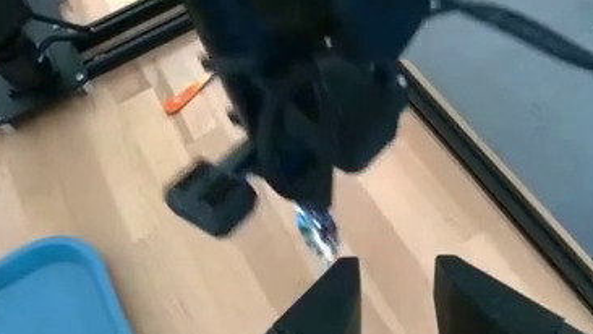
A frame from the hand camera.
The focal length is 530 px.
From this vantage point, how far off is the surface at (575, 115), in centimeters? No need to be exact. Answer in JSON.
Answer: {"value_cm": 145}
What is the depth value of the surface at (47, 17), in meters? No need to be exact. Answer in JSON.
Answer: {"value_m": 0.69}
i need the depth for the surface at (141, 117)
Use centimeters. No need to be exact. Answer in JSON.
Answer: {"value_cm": 66}
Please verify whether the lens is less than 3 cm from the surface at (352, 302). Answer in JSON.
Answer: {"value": false}
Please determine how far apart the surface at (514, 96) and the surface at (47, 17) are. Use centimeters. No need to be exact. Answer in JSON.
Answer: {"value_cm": 126}
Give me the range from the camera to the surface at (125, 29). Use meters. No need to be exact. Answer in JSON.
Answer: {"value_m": 0.73}
